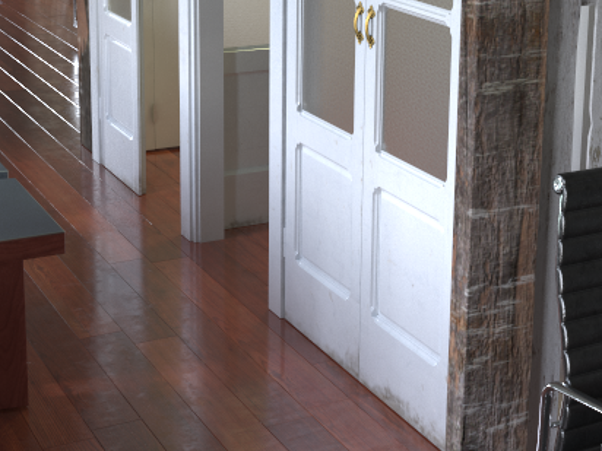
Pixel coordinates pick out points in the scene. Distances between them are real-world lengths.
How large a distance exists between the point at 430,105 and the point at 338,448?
3.13 feet

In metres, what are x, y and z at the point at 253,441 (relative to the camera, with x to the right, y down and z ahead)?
(-0.12, 0.58, 3.60)

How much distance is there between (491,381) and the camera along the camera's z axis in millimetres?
2878

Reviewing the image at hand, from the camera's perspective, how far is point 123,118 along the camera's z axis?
18.6 feet

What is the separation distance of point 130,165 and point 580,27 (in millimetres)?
2084

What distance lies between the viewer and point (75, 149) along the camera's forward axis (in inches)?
246

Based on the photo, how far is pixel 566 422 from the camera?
8.10ft

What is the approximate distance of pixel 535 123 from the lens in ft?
8.92

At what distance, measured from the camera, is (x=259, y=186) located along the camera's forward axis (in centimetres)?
520

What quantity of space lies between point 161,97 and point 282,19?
86.4 inches

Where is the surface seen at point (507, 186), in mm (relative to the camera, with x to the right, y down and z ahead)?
(439, -83, 2737)

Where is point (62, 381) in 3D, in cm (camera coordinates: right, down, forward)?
(-70, 45, 394)

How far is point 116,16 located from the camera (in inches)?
220

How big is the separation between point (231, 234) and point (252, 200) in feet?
0.54

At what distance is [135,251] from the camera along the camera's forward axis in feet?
16.3

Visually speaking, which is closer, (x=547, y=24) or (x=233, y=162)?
(x=547, y=24)

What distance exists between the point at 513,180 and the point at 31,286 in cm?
237

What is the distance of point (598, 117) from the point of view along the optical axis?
2850 millimetres

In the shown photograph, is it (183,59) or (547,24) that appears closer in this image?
(547,24)

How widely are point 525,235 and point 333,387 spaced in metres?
1.25
